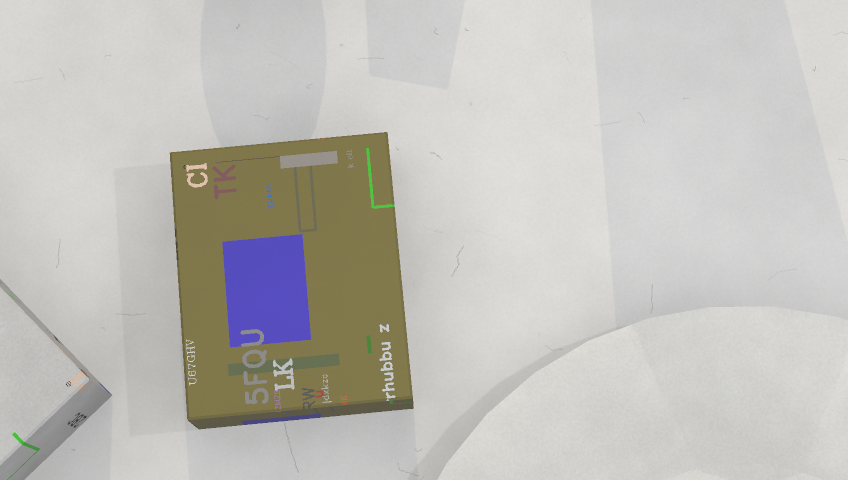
The range from the camera to the box at [289, 281] is 21.2 inches.
Relative to the camera, point [320, 403] sits at a depth of 20.9 inches.
Point [609, 254] lies at roughly 22.4 inches from the camera.
The segment joining point [173, 275] and the box at [289, 281] has a length of 2.0 inches.
The estimated depth of point [275, 246] from the camera is 21.3 inches.
Relative to the camera, point [139, 54] sits at a depth of 23.1 inches.
The vector from point [122, 353] to point [270, 47] has a length of 4.6 inches.
From where the picture was taken, point [122, 353] is about 22.2 inches away.
